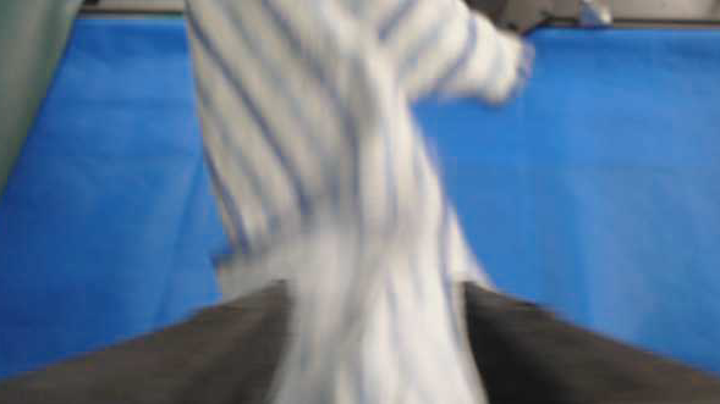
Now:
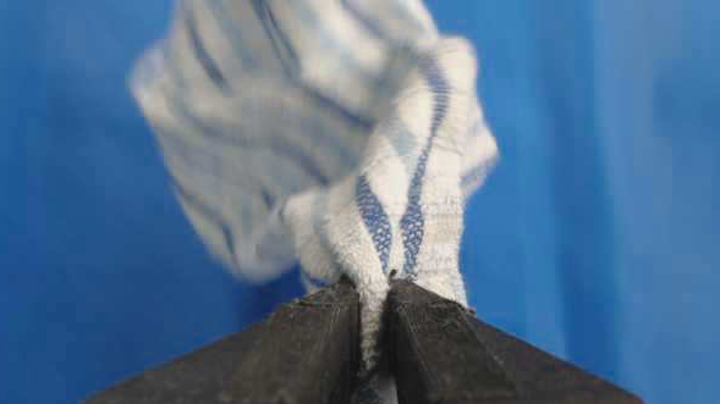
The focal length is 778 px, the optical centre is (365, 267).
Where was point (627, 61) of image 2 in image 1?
[610, 308]
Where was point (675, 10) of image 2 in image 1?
[646, 270]
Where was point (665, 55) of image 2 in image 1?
[639, 304]
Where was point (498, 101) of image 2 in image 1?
hidden
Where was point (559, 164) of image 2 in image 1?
hidden
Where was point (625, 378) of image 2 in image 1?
on the gripper
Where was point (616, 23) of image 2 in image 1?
[600, 279]
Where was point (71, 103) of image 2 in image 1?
hidden
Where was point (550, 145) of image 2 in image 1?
hidden
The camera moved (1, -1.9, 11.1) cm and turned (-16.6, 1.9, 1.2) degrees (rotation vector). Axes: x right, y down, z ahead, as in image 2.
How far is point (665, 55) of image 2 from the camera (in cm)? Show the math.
Same point in image 1: (639, 304)
Lens distortion: small
With the camera's turn undone = (639, 304) rotated by (16.6, -1.9, -1.2) degrees = (616, 70)
Parallax in x = 616 − 665 = -49 px
Pixels from centre = 616 − 365 = 251 px
Depth = (focal length × move right − pixels from centre × move ahead) ÷ parallax = (778 × 1 − 251 × 11.1) ÷ (-49) = (778 − 2786.1) ÷ (-49) = -2008.1 ÷ (-49) = 41.0 cm
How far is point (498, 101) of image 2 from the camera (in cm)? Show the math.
Same point in image 1: hidden, so can't triangulate
Estimated depth ≈ 39.7 cm
